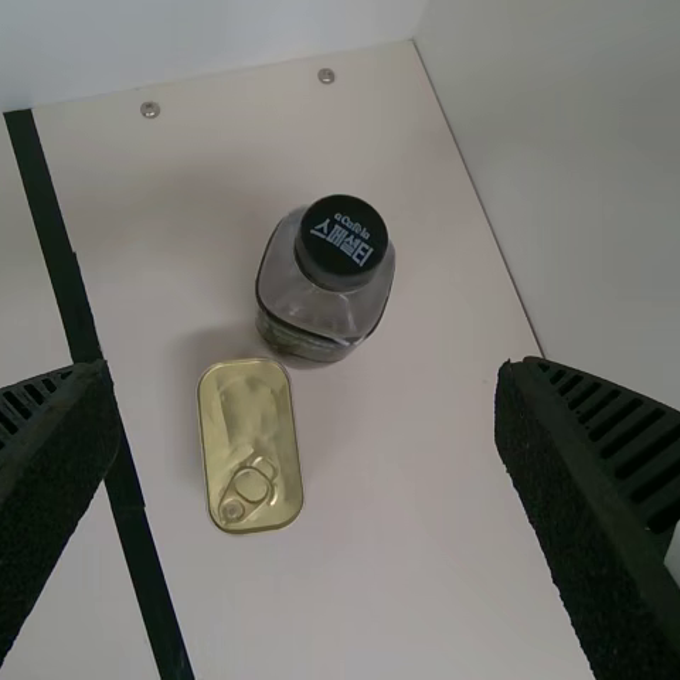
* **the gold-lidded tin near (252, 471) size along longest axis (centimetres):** 9.9
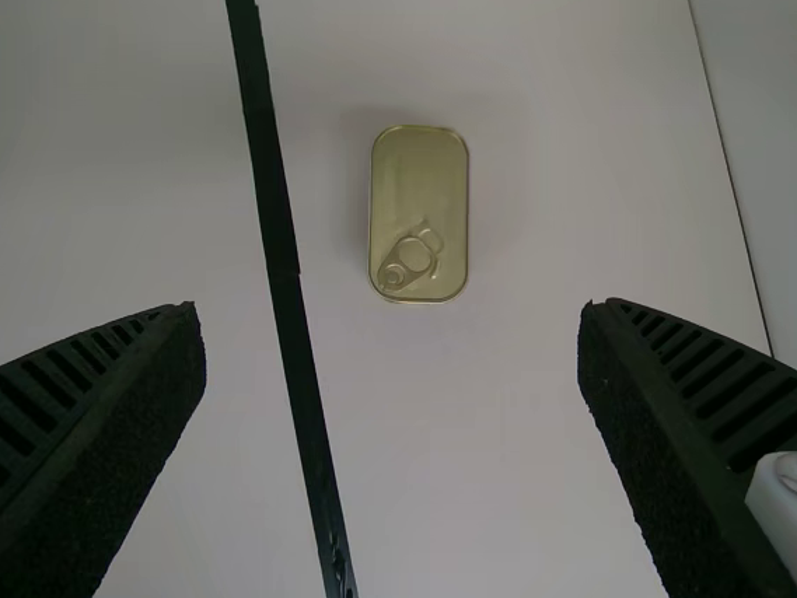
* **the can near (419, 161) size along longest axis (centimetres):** 9.9
